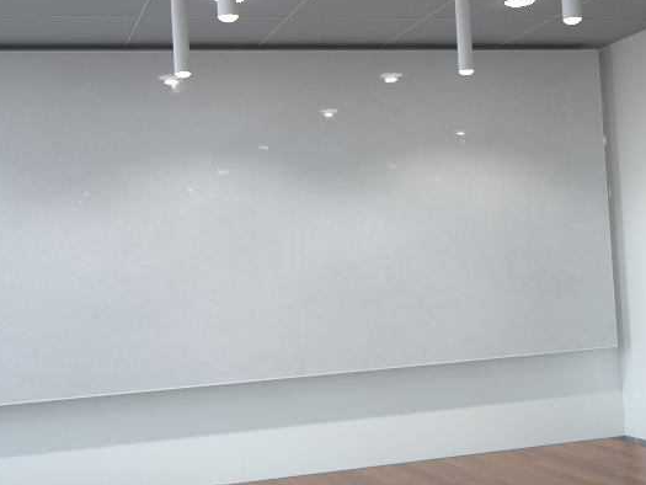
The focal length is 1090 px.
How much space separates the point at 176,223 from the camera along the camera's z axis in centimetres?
801

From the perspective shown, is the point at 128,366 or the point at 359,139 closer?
the point at 128,366

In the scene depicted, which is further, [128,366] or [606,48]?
[606,48]

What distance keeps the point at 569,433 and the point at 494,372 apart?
86 cm

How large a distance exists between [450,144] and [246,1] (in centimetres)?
234

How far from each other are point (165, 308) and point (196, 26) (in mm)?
2021

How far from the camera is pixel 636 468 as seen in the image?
4215mm

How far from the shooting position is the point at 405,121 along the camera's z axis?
855 cm

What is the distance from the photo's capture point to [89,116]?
25.8 ft

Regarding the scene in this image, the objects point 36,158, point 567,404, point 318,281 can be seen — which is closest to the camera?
point 36,158

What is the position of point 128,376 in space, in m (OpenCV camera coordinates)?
(-1.40, 0.96, 7.86)

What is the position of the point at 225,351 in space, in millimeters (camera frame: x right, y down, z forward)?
(-718, 806, 8069)

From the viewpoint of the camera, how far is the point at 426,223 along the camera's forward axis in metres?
8.55

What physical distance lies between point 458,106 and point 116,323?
3159mm

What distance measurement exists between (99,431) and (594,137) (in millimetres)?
4609

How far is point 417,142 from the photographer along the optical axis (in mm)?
8573

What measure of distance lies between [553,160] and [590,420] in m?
2.21

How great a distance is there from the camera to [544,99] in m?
8.90

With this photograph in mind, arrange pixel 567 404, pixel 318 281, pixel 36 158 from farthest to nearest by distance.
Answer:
pixel 567 404 > pixel 318 281 > pixel 36 158

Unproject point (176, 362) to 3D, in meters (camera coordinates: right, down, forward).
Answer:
(-1.07, 0.88, 7.96)

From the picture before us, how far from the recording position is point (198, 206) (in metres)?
8.06

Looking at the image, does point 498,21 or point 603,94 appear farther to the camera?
point 603,94

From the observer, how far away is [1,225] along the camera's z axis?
767 centimetres
